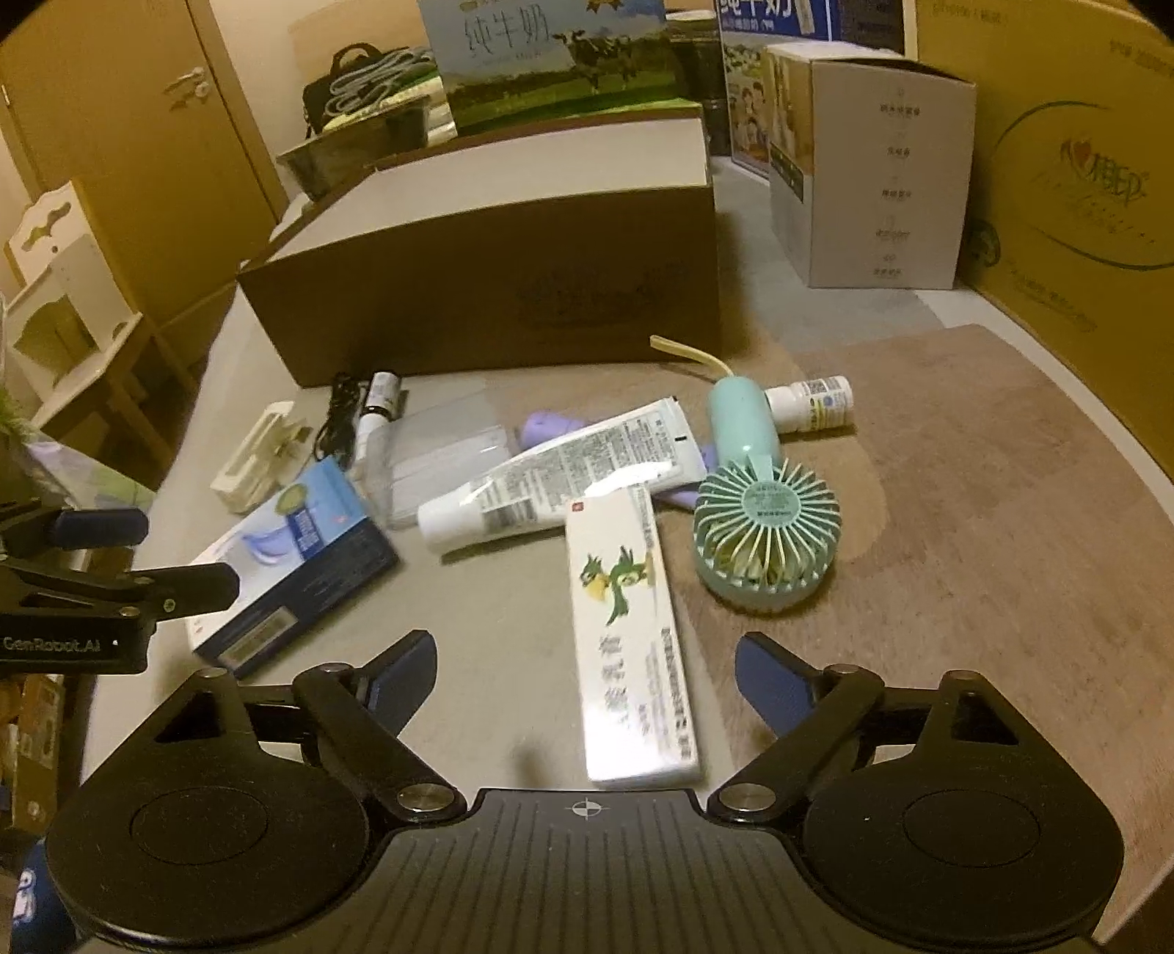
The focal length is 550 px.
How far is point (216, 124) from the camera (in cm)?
112.9
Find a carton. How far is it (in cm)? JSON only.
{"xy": [870, 130], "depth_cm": 26.7}
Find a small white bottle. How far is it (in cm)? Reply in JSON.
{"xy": [805, 405], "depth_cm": 26.6}
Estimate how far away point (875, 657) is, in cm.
20.0
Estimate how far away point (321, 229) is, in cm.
41.0
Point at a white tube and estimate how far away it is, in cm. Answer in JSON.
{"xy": [646, 445], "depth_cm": 26.2}
